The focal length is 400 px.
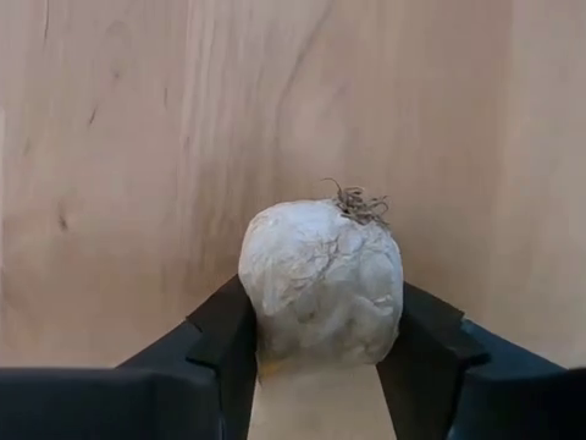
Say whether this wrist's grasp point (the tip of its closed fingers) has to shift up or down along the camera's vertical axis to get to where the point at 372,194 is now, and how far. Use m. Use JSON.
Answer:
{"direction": "up", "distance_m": 0.027}

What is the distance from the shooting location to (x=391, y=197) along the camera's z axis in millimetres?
113

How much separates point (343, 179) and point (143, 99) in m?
0.059

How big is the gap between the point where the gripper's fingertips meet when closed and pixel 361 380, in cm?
3.0

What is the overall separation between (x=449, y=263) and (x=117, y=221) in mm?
94

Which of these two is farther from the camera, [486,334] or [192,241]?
[192,241]

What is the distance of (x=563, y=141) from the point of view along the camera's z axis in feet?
0.386

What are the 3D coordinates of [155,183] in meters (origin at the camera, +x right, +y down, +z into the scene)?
(-0.037, -0.010, 0.106)

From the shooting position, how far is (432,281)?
0.115 meters

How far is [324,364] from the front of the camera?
84mm

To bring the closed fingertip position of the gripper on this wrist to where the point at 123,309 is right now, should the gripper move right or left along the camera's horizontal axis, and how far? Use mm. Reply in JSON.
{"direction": "left", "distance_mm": 53}

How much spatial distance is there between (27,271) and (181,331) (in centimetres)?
6.3

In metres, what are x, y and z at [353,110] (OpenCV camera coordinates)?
(0.017, -0.030, 0.111)

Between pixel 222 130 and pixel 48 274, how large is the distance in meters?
0.061

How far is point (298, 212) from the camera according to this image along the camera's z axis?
0.285 feet

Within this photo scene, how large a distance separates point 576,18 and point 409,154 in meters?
0.063

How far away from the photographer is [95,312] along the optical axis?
0.347 ft

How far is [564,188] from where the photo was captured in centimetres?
11.8

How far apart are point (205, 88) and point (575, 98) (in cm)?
10.7

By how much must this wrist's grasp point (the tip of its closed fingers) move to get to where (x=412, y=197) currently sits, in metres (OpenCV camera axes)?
(0.028, -0.027, 0.004)

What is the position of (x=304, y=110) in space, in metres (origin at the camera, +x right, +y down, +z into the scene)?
(0.003, -0.030, 0.110)

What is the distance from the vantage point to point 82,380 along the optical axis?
0.034 m

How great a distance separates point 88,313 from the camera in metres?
0.106

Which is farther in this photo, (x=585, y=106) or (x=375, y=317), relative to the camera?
(x=585, y=106)

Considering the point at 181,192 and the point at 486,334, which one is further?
the point at 181,192
